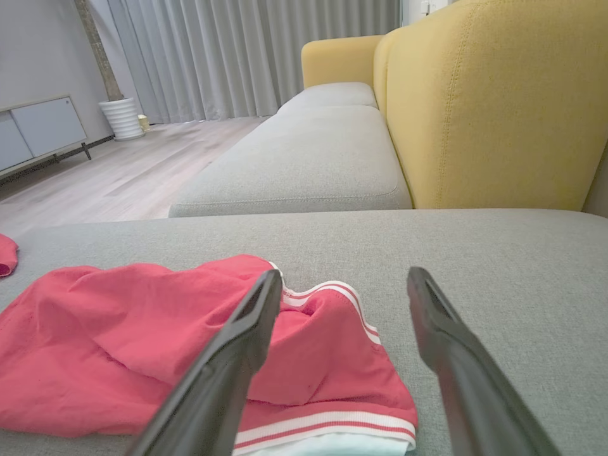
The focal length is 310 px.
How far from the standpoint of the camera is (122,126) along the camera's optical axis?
3.39 metres

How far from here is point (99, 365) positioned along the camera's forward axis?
26.7 centimetres

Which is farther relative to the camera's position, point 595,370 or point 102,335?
point 102,335

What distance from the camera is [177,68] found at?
3852 millimetres

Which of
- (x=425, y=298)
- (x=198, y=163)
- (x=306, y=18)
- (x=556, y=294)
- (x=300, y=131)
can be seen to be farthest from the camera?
(x=306, y=18)

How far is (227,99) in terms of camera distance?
12.892ft

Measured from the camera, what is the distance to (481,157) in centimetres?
52.9

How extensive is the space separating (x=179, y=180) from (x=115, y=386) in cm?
192.7

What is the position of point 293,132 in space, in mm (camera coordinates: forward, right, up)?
(1067, -32, 313)

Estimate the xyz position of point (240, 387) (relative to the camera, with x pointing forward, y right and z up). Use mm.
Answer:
(74, -15, -39)

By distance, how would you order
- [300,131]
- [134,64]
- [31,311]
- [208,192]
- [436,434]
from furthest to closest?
[134,64], [300,131], [208,192], [31,311], [436,434]

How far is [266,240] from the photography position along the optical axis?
17.12 inches

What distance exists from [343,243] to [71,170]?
2.86 m

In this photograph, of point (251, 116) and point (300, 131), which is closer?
point (300, 131)

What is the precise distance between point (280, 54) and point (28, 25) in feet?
7.12

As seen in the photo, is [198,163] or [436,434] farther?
[198,163]

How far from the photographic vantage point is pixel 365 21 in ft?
10.91

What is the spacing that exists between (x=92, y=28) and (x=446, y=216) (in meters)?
3.84

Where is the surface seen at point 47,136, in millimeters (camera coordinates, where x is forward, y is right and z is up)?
(2456, -1845, 657)

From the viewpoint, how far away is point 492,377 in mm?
61

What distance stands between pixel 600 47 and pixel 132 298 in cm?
70.0

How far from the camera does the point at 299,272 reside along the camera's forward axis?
0.35 meters

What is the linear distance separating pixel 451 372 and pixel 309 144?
880 mm
